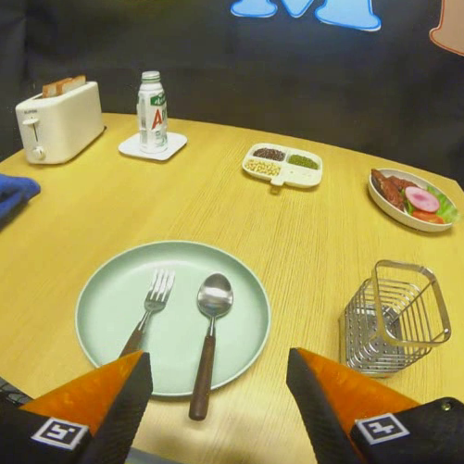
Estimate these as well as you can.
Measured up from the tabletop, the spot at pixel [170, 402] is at 0 inches.
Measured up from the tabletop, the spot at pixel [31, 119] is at 5 inches.
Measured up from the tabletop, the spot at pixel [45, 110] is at 6 inches.
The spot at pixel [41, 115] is 6 inches above the tabletop.
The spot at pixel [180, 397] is 0 inches above the tabletop.
